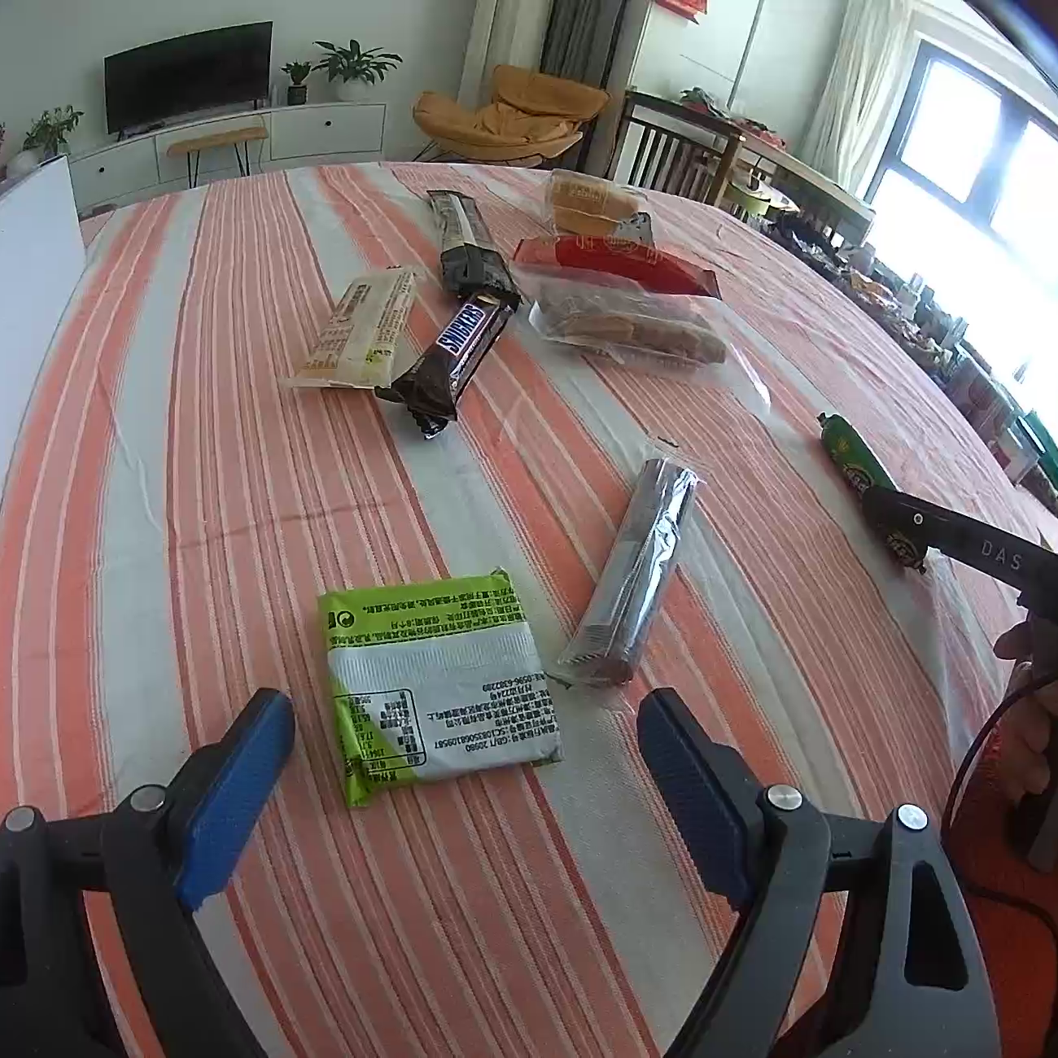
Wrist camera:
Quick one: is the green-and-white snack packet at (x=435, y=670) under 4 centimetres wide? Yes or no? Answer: No
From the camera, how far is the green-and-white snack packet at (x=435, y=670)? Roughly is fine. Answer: 12 centimetres
